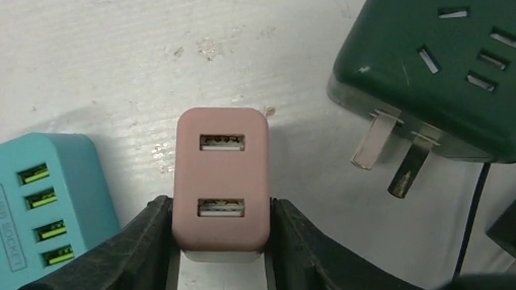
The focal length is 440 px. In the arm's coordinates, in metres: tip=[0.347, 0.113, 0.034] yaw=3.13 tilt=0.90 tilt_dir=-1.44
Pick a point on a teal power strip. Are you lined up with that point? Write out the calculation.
Teal power strip: at (34, 212)
Where the gripper would land if lowered straight down: (220, 204)
Error right in the picture ≈ -0.070 m
Error up in the picture ≈ -0.004 m
Picture right, in the arm's axes = (cos(yaw), sin(yaw)) = (cos(3.13), sin(3.13)) = (-1.000, 0.012)
Picture up, in the arm's axes = (-sin(yaw), cos(yaw)) = (-0.012, -1.000)
Move = error right * picture right + error up * picture up = -0.070 * (-1.000, 0.012) + (-0.004) * (-0.012, -1.000) = (0.070, 0.003) m
New position = tip + move = (0.347, 0.113) + (0.070, 0.003) = (0.417, 0.116) m
Length of the move = sqrt(0.070^2 + 0.003^2) = 0.070 m
Lined up (within 0.02 m)? 0.070 >= 0.02, so no
